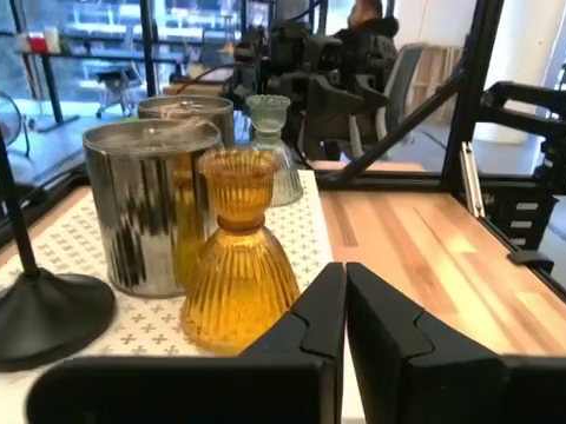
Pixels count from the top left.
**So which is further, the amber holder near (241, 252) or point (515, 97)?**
Point (515, 97).

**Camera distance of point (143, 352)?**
I'd say 205 mm.

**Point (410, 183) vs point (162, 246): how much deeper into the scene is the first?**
Point (410, 183) sits 592 mm further back.

